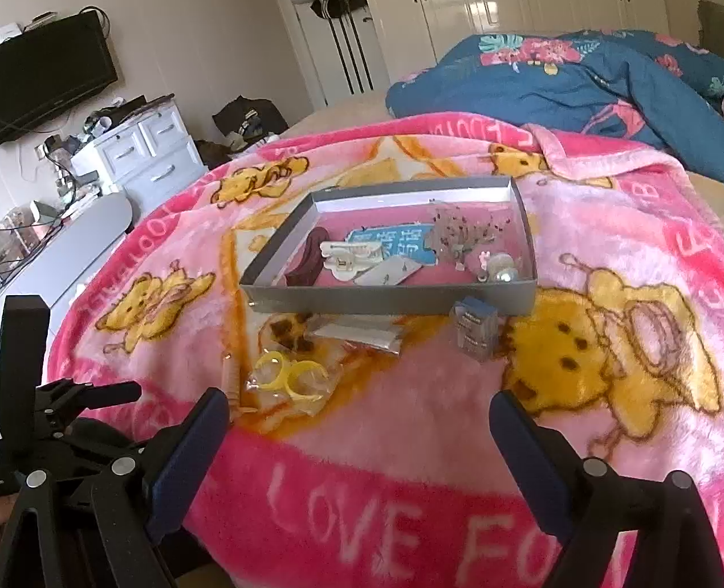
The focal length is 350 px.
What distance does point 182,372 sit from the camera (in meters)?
0.330

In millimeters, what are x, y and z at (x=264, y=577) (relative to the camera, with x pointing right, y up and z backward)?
(-68, -200, -179)

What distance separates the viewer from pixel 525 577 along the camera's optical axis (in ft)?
0.456

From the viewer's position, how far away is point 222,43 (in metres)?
1.996

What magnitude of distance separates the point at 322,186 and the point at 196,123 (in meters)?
1.912

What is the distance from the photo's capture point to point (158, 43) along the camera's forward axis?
1483 mm

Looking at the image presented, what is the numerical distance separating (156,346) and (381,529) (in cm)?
32.5

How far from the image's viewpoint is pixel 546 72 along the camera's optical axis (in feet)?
1.610

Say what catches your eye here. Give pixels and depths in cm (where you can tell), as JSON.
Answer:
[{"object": "wall TV", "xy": [43, 72]}, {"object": "clear bag", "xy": [291, 375]}, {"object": "dark blue floral duvet", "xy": [561, 78], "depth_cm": 48.4}, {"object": "blue card", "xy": [390, 243], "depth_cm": 42.0}, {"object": "small grey-blue box", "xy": [476, 330], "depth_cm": 25.8}, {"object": "grey shallow box", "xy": [390, 298], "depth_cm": 32.0}]

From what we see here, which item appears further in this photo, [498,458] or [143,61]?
[143,61]

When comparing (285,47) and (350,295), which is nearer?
(350,295)

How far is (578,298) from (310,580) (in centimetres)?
32.0

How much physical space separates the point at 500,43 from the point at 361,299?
2.249 feet

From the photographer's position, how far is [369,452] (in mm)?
228

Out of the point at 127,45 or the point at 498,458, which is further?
the point at 127,45

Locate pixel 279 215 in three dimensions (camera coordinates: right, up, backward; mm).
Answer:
(-139, 133, -574)

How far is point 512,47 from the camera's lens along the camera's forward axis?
0.557 m

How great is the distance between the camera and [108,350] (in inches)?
15.65
